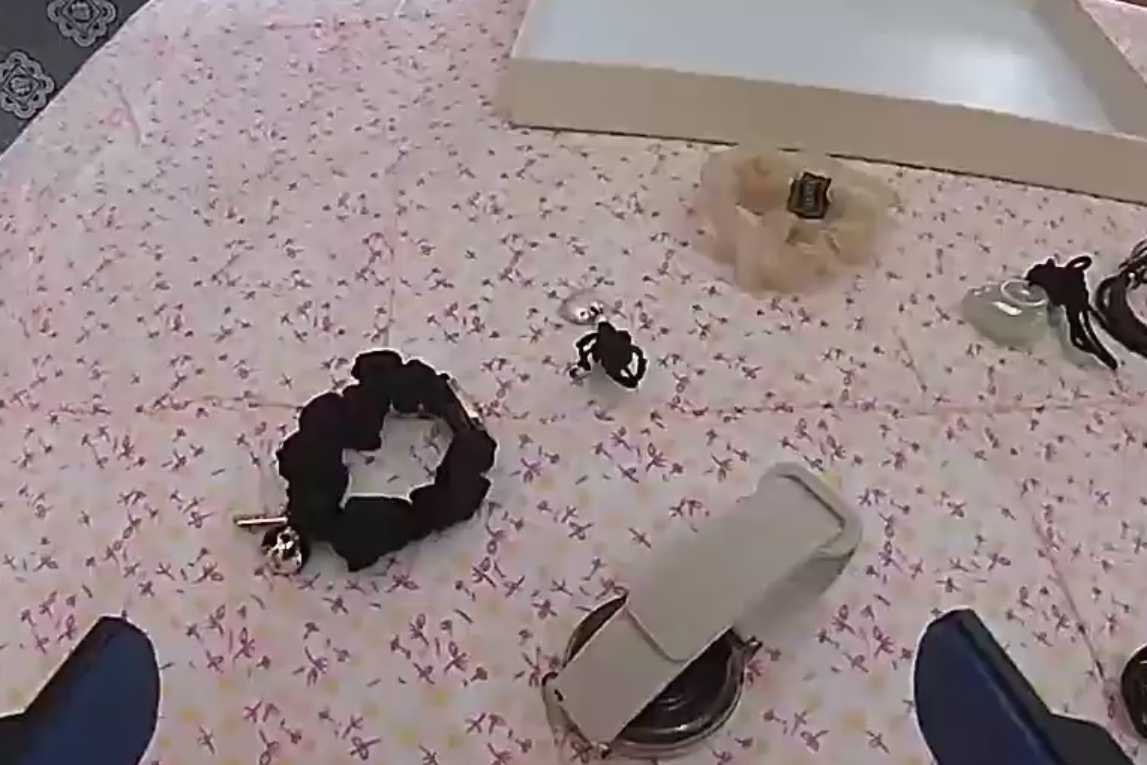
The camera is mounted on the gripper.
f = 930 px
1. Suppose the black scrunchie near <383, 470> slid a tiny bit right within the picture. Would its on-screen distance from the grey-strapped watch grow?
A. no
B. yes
A
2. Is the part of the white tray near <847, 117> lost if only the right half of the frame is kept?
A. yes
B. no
B
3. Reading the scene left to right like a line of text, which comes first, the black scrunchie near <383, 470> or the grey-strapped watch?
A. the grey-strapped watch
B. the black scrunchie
B
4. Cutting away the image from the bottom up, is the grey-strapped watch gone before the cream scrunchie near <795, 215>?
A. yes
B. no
A
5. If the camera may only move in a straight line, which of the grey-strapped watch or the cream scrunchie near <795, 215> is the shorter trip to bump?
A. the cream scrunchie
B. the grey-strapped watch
B
